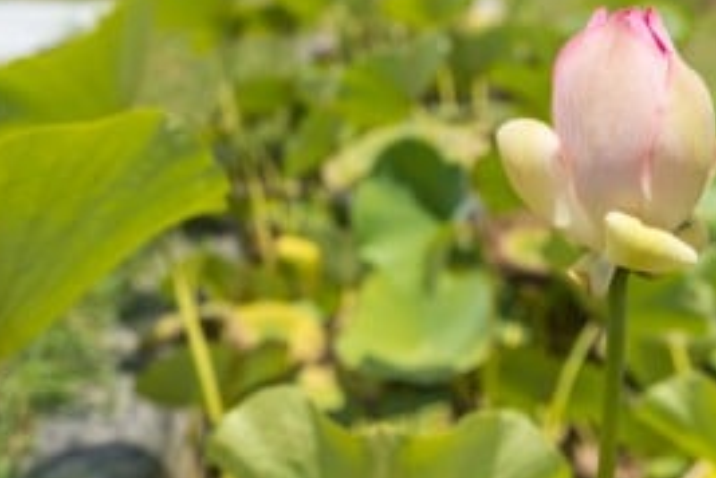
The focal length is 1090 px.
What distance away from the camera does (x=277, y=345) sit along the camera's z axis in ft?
3.99

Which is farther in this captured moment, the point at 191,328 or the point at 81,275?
the point at 191,328

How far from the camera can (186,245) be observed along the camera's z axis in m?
2.02

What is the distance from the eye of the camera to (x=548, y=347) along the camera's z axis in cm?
162

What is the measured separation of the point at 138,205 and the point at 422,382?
0.60m

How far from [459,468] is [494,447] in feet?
0.08

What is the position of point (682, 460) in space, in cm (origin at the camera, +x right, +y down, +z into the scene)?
(34, 23, 128)

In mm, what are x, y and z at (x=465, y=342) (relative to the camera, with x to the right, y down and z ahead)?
(109, 106, 1201)

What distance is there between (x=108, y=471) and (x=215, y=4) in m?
0.78

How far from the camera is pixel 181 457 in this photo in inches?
55.8

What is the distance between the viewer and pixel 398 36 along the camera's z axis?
2862mm

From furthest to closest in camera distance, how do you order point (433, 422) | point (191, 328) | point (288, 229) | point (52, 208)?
1. point (288, 229)
2. point (433, 422)
3. point (191, 328)
4. point (52, 208)

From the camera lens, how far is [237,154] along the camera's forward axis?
6.63 ft

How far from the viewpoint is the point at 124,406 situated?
4.74 feet

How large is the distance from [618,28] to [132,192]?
34cm

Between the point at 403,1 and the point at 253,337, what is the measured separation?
97cm

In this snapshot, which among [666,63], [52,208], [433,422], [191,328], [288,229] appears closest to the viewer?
[666,63]

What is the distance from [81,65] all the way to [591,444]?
867 millimetres

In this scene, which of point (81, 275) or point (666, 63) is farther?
point (81, 275)

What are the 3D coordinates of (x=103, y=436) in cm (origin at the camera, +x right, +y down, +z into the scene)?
(-31, 24, 135)

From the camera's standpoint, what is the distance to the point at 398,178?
1.35 m

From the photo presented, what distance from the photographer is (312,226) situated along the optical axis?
186 centimetres

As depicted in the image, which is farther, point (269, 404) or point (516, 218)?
point (516, 218)
